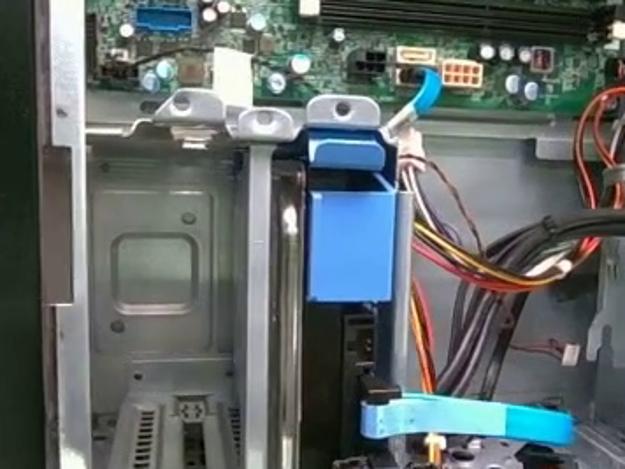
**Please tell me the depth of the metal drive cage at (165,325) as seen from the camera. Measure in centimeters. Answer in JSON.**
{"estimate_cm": 31.4}

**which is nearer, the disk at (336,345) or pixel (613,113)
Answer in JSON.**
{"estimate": "disk at (336,345)"}

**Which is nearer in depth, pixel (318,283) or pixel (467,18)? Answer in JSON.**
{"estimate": "pixel (318,283)"}

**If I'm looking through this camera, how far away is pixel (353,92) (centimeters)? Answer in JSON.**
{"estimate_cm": 30.3}

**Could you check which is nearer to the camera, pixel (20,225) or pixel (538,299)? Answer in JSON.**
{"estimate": "pixel (20,225)"}

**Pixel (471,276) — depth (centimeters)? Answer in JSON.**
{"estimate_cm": 27.2}

